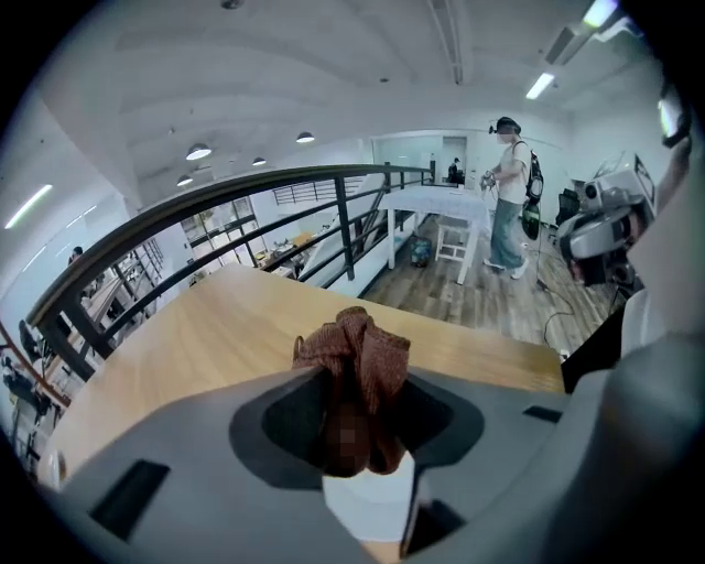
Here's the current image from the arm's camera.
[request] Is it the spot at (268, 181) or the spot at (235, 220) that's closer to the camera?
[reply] The spot at (268, 181) is nearer.
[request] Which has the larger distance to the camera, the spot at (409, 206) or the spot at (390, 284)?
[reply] That's the spot at (390, 284).
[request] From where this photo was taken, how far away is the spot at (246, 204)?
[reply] Close to 6.31 metres.
